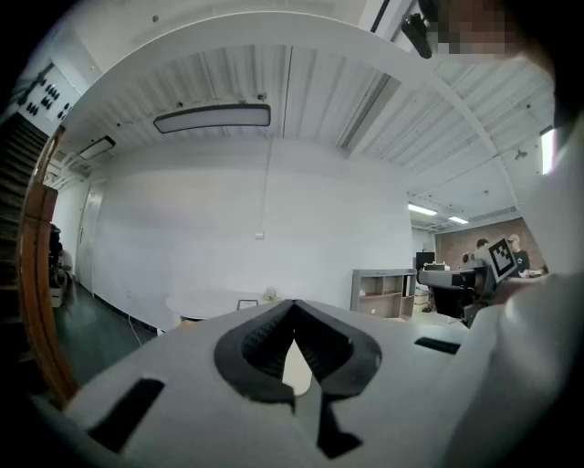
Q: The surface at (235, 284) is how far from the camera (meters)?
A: 1.282 m
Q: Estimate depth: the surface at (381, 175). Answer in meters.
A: 1.690 m
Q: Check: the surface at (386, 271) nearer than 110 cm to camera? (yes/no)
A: no
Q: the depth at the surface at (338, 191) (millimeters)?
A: 1558 mm
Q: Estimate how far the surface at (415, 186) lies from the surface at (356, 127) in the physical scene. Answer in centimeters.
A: 161.5 cm
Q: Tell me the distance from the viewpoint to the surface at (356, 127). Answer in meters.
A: 1.314 m
